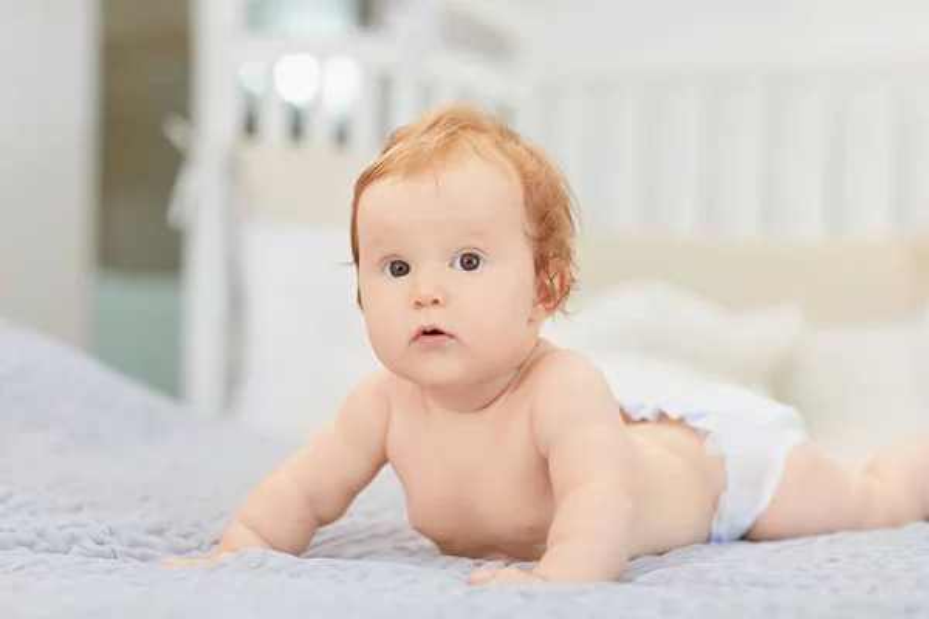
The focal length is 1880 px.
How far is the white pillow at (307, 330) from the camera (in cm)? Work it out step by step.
Endpoints: (313, 224), (306, 439)
Physical size ≈ 24.0 cm
Size in the image = √((313 − 306)² + (439 − 224)²) = 215 px
Distance from the camera = focal length × physical size / size in the image = 1880 × 24.0 / 215 = 209.9 cm
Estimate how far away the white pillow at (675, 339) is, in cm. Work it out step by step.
Endpoints: (571, 304), (792, 352)
Physical size ≈ 24.4 cm
Size in the image = √((792 − 571)² + (352 − 304)²) = 226 px
Distance from the camera = focal length × physical size / size in the image = 1880 × 24.4 / 226 = 203.0 cm
